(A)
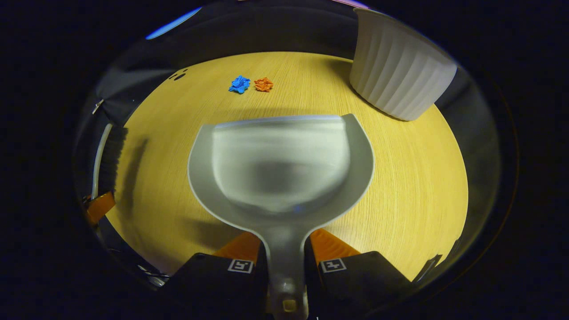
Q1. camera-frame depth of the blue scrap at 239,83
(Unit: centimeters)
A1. 22.3

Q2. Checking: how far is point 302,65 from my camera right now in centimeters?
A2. 28.3

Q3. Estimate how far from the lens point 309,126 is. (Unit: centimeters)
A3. 18.0

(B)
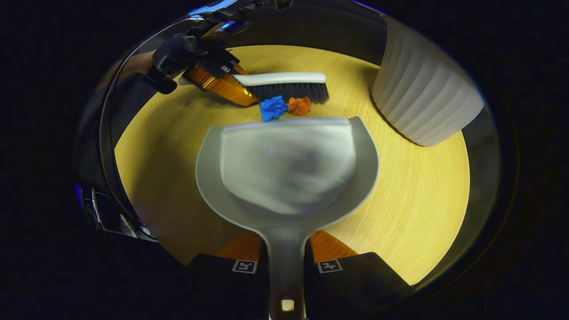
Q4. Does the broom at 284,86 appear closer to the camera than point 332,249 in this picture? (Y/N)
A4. N

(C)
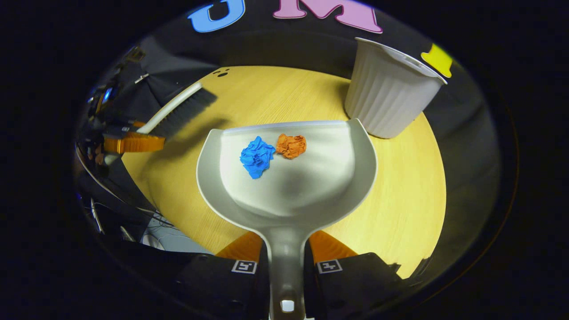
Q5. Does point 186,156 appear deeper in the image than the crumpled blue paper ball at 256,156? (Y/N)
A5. Y

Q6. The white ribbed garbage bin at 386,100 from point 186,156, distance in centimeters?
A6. 38.9

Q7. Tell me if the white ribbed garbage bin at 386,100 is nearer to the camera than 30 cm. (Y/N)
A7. Y

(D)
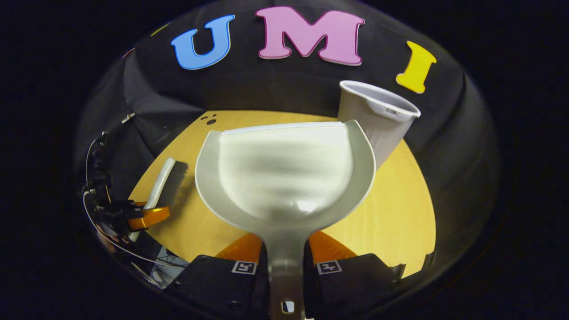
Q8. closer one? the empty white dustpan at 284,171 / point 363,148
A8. point 363,148

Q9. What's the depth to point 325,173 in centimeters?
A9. 16.4

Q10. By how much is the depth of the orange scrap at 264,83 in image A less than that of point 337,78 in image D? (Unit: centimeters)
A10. 18.8

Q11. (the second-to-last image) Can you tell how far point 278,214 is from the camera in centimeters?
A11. 14.2

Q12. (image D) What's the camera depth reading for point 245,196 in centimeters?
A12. 16.4

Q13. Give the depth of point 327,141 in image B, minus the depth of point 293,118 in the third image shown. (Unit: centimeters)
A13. -10.5

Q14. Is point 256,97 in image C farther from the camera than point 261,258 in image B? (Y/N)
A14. Y

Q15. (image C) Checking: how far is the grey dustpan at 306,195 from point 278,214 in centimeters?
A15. 3.9

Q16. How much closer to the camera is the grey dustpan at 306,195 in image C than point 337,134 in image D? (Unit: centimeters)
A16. 2.4

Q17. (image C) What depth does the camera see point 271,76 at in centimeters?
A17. 38.4

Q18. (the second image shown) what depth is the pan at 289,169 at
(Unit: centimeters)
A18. 17.1

